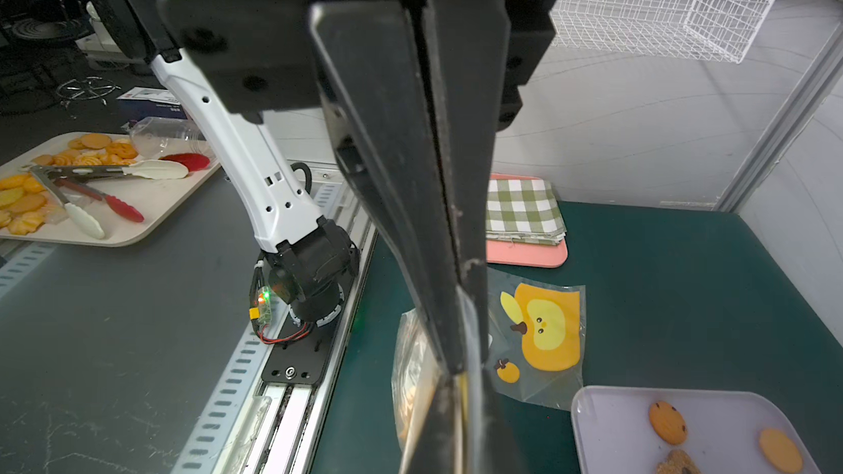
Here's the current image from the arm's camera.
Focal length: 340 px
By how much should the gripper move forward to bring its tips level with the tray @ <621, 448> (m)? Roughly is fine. The tray @ <621, 448> lies ahead of the gripper tips, along the gripper axis, by 0.17 m.
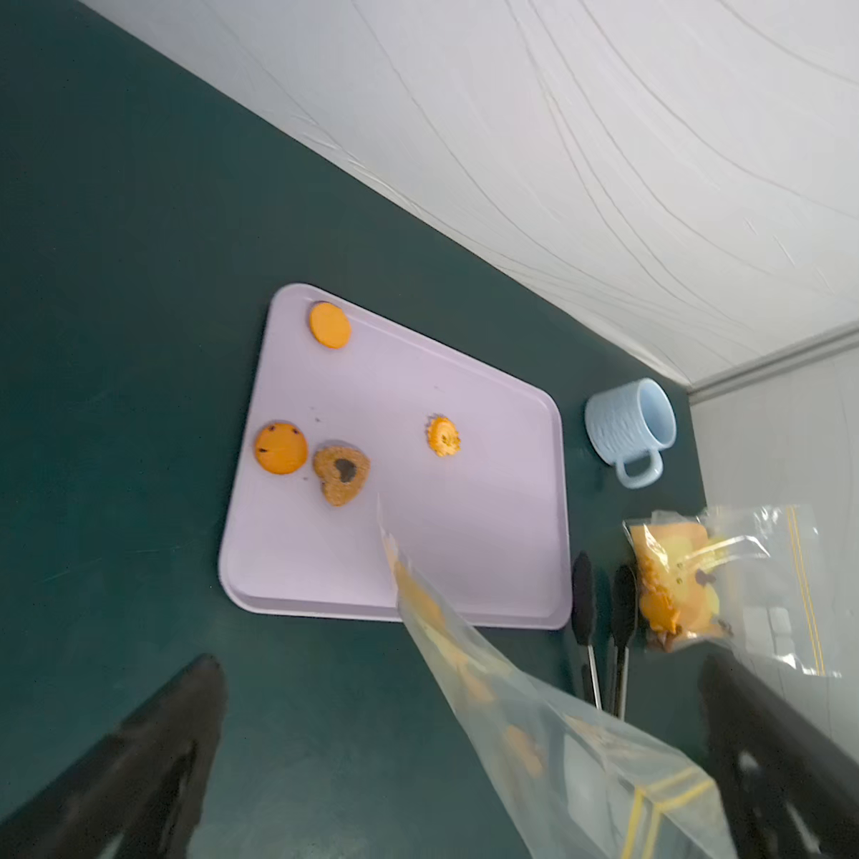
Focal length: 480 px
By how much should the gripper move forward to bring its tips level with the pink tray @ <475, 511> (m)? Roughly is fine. The pink tray @ <475, 511> lies ahead of the gripper tips, along the gripper axis, by 0.35 m.
